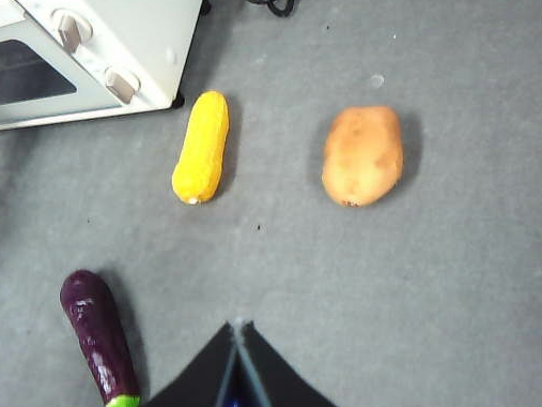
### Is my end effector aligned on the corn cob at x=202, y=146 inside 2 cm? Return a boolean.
false

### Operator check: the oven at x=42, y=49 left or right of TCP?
left

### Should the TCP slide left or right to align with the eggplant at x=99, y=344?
left

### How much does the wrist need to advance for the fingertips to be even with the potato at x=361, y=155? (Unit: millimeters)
~261 mm

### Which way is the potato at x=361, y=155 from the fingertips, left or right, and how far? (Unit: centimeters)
9.5 cm right

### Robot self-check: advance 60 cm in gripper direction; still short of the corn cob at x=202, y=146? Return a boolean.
false

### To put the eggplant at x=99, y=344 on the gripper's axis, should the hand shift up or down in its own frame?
down

